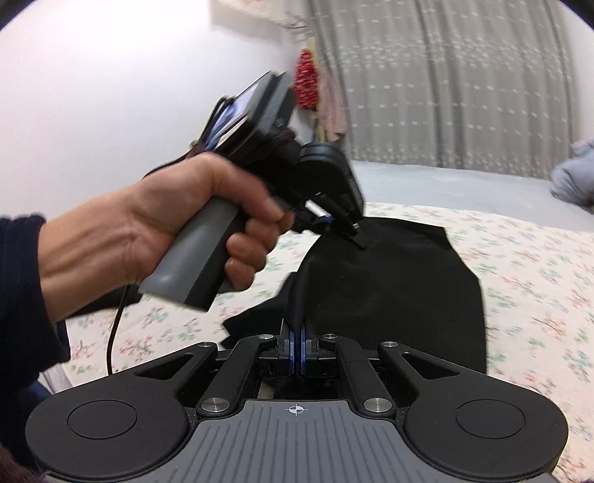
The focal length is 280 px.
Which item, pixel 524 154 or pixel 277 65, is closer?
pixel 524 154

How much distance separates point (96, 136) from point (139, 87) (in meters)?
0.416

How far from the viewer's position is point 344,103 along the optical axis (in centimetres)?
243.6

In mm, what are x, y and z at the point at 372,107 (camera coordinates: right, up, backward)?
(672, 1417, -2298)

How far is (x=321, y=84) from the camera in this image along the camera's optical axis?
236.3 centimetres

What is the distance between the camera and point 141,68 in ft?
4.074

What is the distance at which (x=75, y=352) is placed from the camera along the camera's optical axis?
289 millimetres

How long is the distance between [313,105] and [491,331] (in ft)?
9.124

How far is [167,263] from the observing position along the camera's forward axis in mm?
144

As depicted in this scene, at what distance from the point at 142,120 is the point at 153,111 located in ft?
0.329

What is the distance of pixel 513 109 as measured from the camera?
152.0cm

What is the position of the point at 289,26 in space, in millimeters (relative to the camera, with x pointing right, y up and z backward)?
(-114, 2376, -2125)

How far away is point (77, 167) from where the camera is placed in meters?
1.104

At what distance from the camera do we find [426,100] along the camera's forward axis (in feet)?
6.424

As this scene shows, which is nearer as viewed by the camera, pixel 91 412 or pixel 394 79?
pixel 91 412

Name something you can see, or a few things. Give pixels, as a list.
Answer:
- black pants [390, 289]

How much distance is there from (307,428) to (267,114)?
178mm

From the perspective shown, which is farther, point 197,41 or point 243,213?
point 197,41
